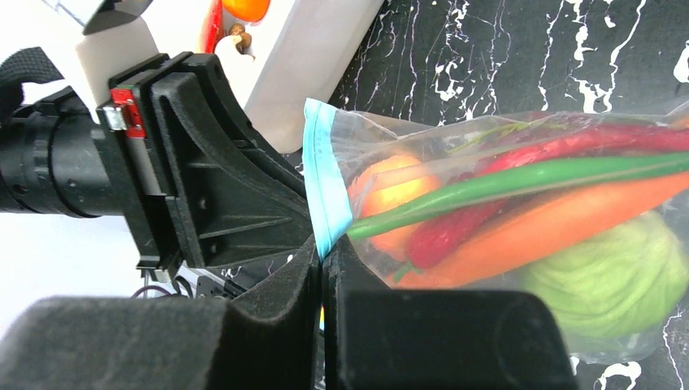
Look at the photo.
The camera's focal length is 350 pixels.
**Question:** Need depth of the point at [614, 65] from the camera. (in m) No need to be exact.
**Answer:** about 0.29 metres

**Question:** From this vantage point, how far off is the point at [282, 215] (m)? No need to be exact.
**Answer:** about 0.19 metres

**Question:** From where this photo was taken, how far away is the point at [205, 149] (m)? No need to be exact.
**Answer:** about 0.15 metres

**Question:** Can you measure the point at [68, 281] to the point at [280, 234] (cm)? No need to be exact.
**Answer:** about 71 centimetres

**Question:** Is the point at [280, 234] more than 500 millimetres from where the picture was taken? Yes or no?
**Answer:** no

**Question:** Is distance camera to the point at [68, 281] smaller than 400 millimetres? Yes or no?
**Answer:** no

